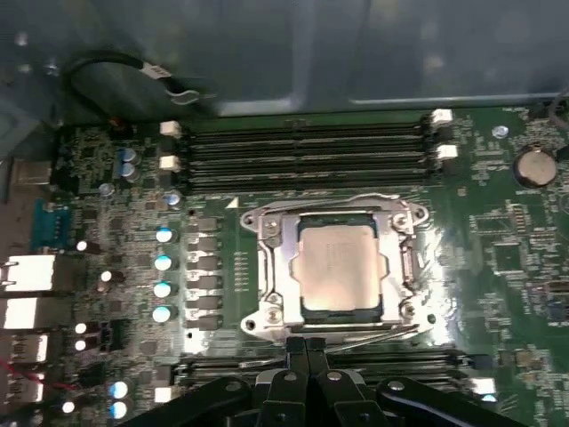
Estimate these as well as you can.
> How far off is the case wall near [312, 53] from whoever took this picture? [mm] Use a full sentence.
The case wall near [312, 53] sits 161 mm from the camera.
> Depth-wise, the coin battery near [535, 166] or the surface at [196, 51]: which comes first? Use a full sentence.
Of the coin battery near [535, 166] and the surface at [196, 51], the camera is closer to the surface at [196, 51].
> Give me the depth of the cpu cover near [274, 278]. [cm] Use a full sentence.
The cpu cover near [274, 278] sits 18.5 cm from the camera.
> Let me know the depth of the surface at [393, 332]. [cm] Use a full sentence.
Relative to the camera, the surface at [393, 332] sits at a depth of 18.0 cm.
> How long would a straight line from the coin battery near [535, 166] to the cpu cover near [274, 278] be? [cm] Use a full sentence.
The distance from the coin battery near [535, 166] to the cpu cover near [274, 278] is 15.6 cm.
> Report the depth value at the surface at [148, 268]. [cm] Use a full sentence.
From where the picture was taken, the surface at [148, 268] is about 19.2 cm away.
